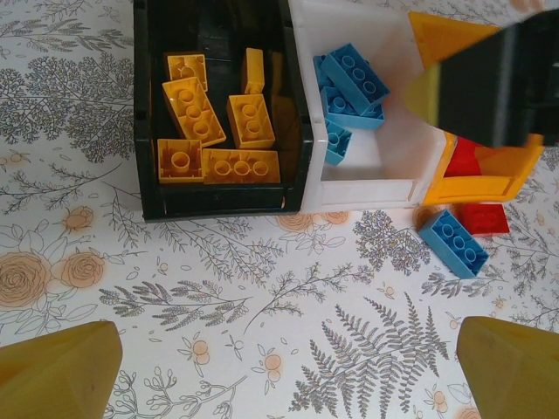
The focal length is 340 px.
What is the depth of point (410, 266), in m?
0.330
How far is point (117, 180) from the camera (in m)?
0.275
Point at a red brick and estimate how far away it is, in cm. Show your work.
Position in the image: (482, 219)
Endpoints: (484, 204), (484, 234)
Size in the image = 234 - 204 = 30 px
True size ≈ 3.1 cm
Depth = focal length * true size / size in the image = 340 * 3.1 / 30 = 35.1 cm
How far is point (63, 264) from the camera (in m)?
0.246
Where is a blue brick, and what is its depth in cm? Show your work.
Position in the image: (453, 243)
Endpoints: (430, 218), (478, 272)
Size in the image = sqrt((478 - 430)^2 + (272 - 218)^2) = 72 px
True size ≈ 6.9 cm
Depth = focal length * true size / size in the image = 340 * 6.9 / 72 = 32.6 cm
